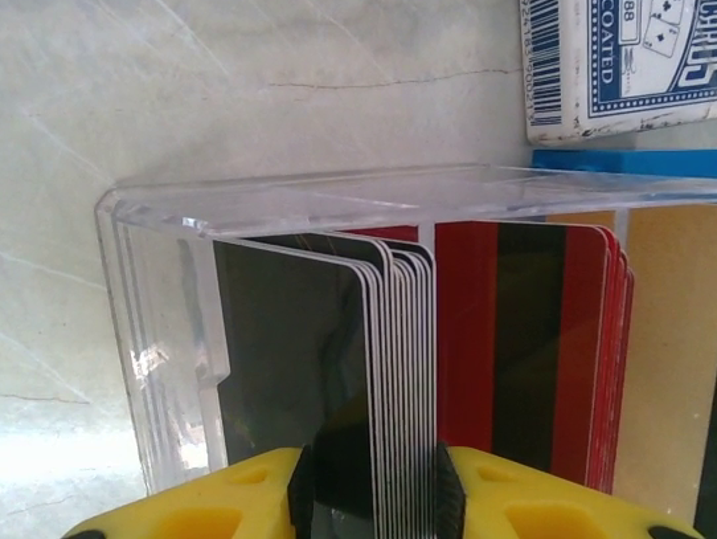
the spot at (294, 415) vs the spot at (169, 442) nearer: The spot at (294, 415).
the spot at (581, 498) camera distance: 68 mm.
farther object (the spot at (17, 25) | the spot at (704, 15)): The spot at (704, 15).
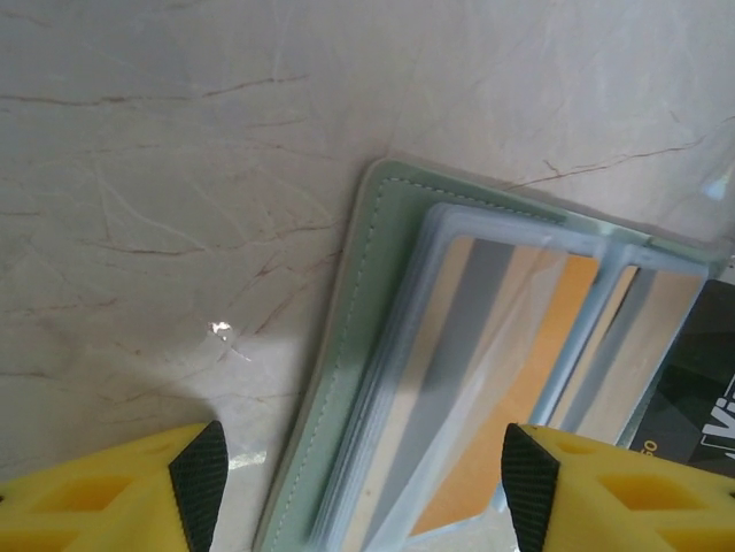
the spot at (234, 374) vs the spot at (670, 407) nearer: The spot at (234, 374).
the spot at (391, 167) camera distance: 88 mm.
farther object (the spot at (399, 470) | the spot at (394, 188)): The spot at (399, 470).
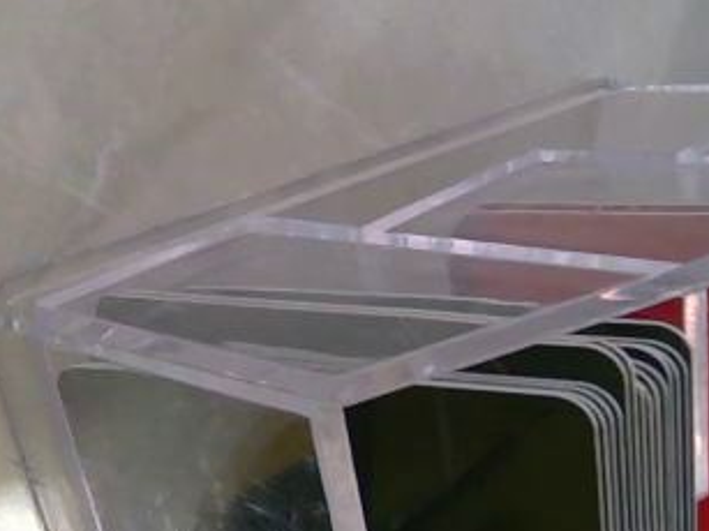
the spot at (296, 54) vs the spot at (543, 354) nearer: The spot at (543, 354).
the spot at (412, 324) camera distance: 75 mm.
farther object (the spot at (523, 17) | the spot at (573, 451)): The spot at (523, 17).
